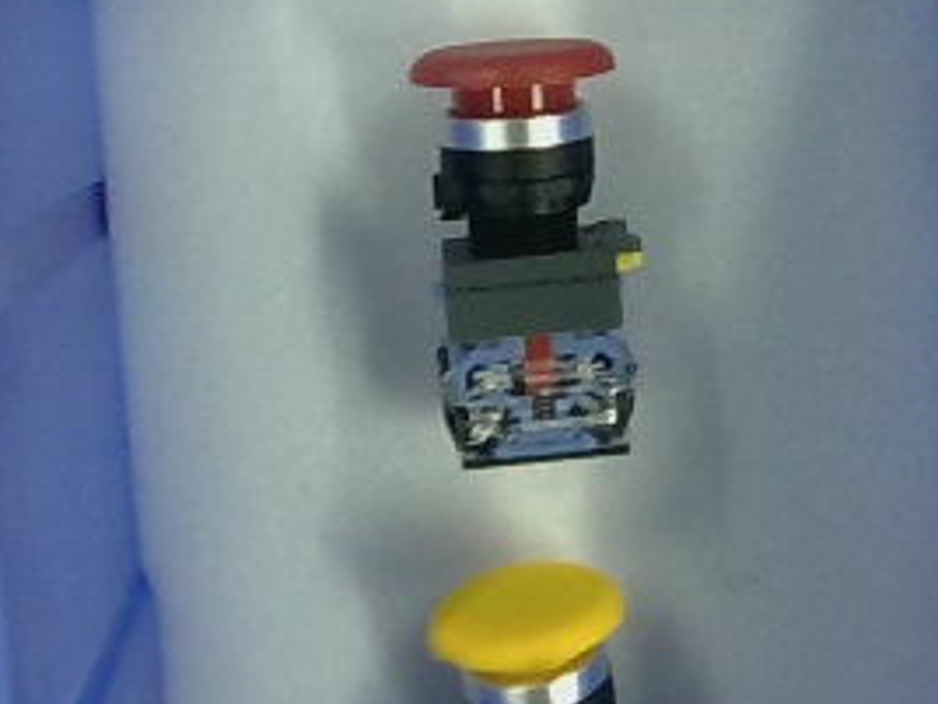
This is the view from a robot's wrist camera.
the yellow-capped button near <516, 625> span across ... 38 millimeters.
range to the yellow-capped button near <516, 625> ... 313 millimeters.
